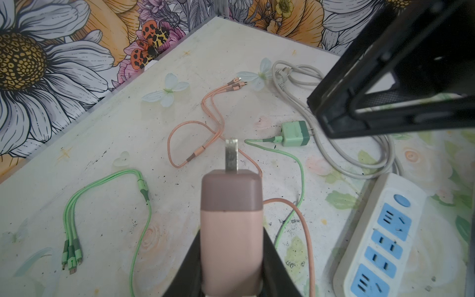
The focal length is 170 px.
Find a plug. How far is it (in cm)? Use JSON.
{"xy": [294, 133], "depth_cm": 30.7}
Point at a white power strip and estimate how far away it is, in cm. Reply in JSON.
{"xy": [370, 270], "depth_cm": 20.6}
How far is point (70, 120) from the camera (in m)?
0.42
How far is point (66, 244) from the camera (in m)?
0.27
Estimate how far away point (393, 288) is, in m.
0.20
